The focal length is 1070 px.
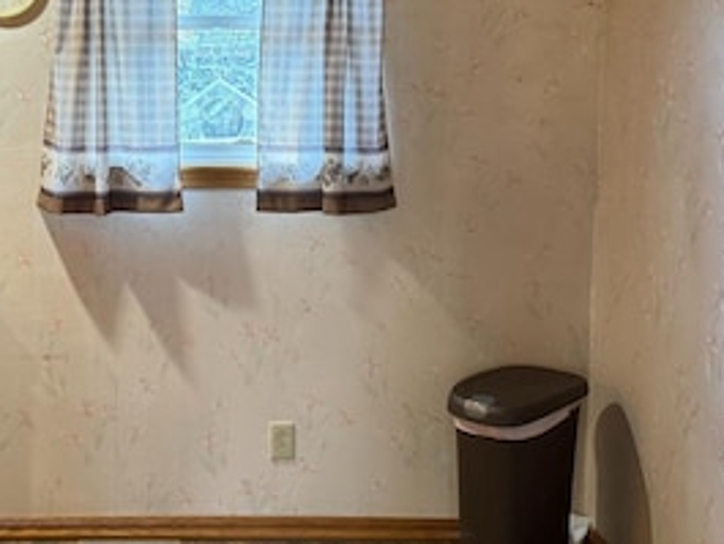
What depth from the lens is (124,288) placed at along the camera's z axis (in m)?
3.41

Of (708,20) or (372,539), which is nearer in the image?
(708,20)

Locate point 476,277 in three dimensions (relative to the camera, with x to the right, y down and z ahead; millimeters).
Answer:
(362, 13, 3600)

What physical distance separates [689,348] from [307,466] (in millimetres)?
1277

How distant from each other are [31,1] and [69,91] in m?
0.33

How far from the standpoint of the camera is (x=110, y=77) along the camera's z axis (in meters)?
3.20

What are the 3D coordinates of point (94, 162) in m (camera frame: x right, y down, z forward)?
(-0.82, -0.33, 3.20)

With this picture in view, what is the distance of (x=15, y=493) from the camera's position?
3.46 m

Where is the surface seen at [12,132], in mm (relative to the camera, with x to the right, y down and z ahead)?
(-1116, -443, 3273)

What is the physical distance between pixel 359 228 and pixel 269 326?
1.43ft

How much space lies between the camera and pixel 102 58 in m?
3.18

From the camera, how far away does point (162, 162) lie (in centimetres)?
326

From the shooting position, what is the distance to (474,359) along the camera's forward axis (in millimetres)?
3642

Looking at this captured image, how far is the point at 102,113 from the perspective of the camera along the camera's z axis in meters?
3.19

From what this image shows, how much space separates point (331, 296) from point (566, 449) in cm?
84

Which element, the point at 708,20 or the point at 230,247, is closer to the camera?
the point at 708,20

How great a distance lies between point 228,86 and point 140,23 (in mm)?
378

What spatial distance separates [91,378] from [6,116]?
2.95 ft

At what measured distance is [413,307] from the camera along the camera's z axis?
3575mm

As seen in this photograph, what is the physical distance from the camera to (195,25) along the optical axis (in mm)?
3371
